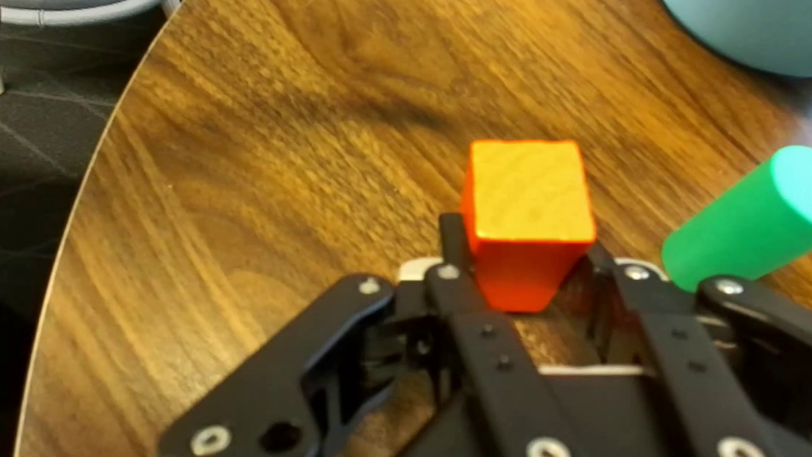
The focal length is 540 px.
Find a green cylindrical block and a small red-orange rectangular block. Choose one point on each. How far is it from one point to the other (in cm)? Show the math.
Green cylindrical block: pixel (794, 204), depth ≈ 15.5 cm
Small red-orange rectangular block: pixel (526, 198), depth ≈ 13.9 cm
Difference across the image ≈ 8.0 cm
Depth difference = 15.5 − 13.9 = 1.6 cm
Total distance = √(difference across the image² + depth difference²) = √(8.0² + 1.6²) = 8.2 cm
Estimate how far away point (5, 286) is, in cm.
116.3
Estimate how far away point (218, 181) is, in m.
0.194
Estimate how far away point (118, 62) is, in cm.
147.4
